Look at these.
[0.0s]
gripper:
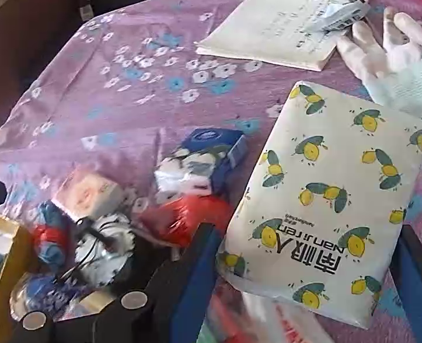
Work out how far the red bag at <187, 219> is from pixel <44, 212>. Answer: Roughly 19.2cm.
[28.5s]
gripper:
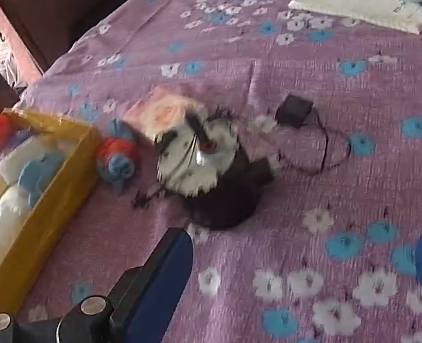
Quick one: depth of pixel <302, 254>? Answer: Its depth is about 22.0cm.
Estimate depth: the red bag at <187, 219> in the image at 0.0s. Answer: About 25.3cm from the camera.
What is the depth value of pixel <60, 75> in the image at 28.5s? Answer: I'd estimate 52.6cm.
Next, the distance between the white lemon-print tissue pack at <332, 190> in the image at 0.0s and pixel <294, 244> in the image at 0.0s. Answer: It comes to 2.1cm.
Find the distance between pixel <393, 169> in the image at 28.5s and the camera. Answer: About 23.1cm from the camera.
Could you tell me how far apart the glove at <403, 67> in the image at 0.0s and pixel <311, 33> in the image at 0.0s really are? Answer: I get 15.4cm.
